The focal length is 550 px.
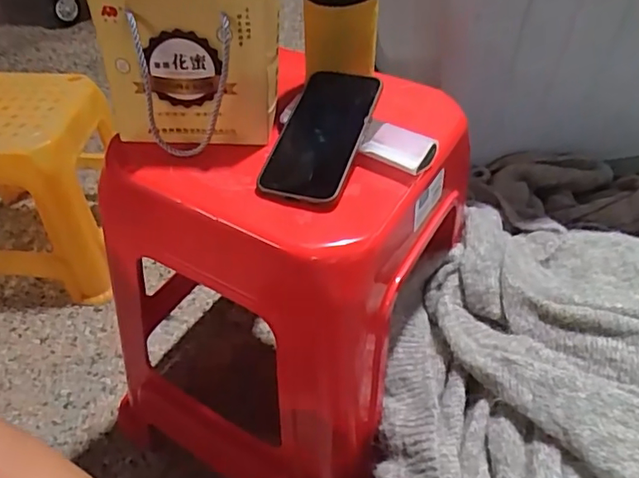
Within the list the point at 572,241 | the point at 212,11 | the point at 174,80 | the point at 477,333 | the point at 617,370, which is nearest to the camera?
the point at 212,11

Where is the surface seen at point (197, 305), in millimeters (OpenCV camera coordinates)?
(-225, 121, 1005)

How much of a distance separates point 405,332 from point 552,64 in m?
0.510

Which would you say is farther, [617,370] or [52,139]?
[52,139]

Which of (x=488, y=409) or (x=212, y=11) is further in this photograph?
(x=488, y=409)

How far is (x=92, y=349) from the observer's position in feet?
3.016

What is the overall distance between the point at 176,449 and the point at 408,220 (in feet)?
1.729

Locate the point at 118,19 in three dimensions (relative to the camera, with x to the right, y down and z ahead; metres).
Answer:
(-0.165, -0.181, 0.439)

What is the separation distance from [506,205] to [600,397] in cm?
37.4

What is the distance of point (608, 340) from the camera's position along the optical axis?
0.568m

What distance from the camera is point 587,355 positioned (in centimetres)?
57.0

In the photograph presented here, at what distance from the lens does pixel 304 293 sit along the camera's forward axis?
47.9cm

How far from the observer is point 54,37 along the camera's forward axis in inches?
63.32

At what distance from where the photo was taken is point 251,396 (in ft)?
2.899

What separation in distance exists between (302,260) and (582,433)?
0.304 metres

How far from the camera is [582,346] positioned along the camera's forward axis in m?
0.575

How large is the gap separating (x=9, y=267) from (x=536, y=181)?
0.901m

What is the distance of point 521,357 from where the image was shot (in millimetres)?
576

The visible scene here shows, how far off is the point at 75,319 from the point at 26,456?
642 millimetres

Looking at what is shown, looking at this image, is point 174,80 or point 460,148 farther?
point 460,148

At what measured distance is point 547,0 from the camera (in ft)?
2.508

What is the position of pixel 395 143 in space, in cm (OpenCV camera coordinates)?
(6.9, -8.8, 50.9)

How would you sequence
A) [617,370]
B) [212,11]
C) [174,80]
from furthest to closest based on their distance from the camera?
[617,370]
[174,80]
[212,11]
